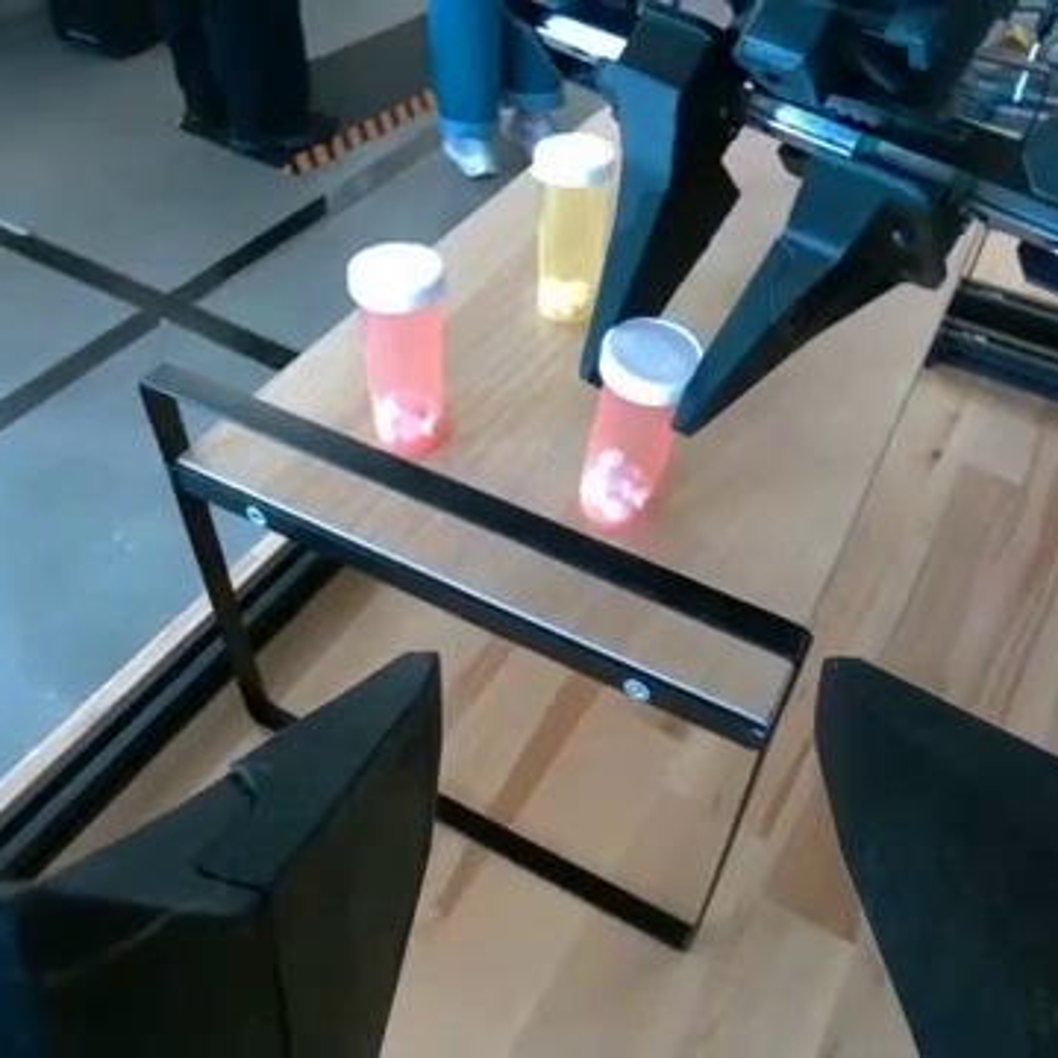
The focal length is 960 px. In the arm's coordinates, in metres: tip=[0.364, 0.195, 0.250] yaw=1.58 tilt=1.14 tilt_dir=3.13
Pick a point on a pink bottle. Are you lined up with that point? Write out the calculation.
Pink bottle: pixel (395, 268)
Going straight down, the gripper lands: below the image
Offset right in the image ≈ -0.055 m
Offset up in the image ≈ 0.180 m
Image right, in the arm's axes = (cos(yaw), sin(yaw)) = (cos(1.58), sin(1.58)) = (-0.009, 1.000)
Image up, in the arm's axes = (-sin(yaw), cos(yaw)) = (-1.000, -0.009)
Move = offset right × image right + offset up × image up = -0.055 × (-0.009, 1.000) + 0.180 × (-1.000, -0.009) = (-0.180, -0.057) m
Target = tip + move = (0.364, 0.195) + (-0.180, -0.057) = (0.184, 0.138) m
Length of the move = √((-0.180)² + (-0.057)²) = 0.189 m
Lined up (within 0.02 m)? 0.189 ≥ 0.02, so no
